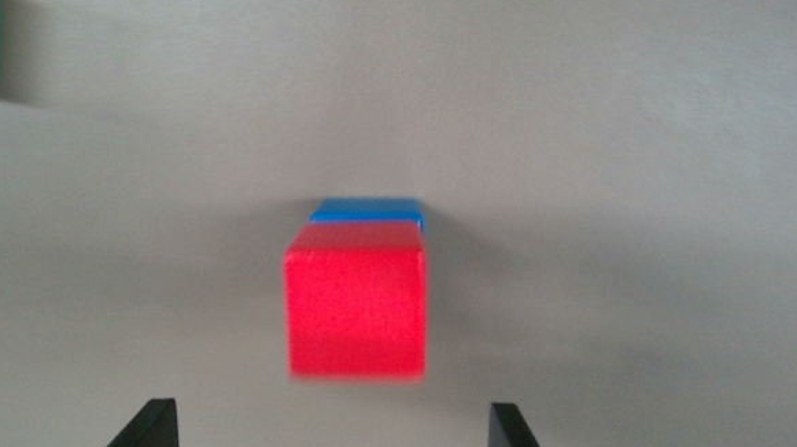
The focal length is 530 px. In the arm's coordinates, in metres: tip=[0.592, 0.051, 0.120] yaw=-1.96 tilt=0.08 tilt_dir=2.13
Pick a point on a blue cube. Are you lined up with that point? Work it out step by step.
Blue cube: at (366, 211)
Going straight down, the gripper lands at: (346, 375)
Gap right in the image: about 0.005 m
Gap up in the image: about 0.049 m
Image right, in the arm's axes = (cos(yaw), sin(yaw)) = (cos(-1.96), sin(-1.96)) = (-0.379, -0.925)
Image up, in the arm's axes = (-sin(yaw), cos(yaw)) = (0.925, -0.379)
Move = gap right * image right + gap up * image up = 0.005 * (-0.379, -0.925) + 0.049 * (0.925, -0.379) = (0.043, -0.023) m
Goal = tip + move = (0.592, 0.051) + (0.043, -0.023) = (0.635, 0.028) m
Distance to move = sqrt(0.043^2 + (-0.023)^2) = 0.049 m
Lined up (within 0.02 m)? 0.049 >= 0.02, so no
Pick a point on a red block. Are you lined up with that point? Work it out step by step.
Red block: at (354, 307)
Going straight down, the gripper lands at: (346, 375)
Gap right in the image: about 0.003 m
Gap up in the image: about 0.026 m
Image right, in the arm's axes = (cos(yaw), sin(yaw)) = (cos(-1.96), sin(-1.96)) = (-0.379, -0.925)
Image up, in the arm's axes = (-sin(yaw), cos(yaw)) = (0.925, -0.379)
Move = gap right * image right + gap up * image up = 0.003 * (-0.379, -0.925) + 0.026 * (0.925, -0.379) = (0.023, -0.013) m
Goal = tip + move = (0.592, 0.051) + (0.023, -0.013) = (0.615, 0.038) m
Distance to move = sqrt(0.023^2 + (-0.013)^2) = 0.026 m
Lined up (within 0.02 m)? 0.026 >= 0.02, so no
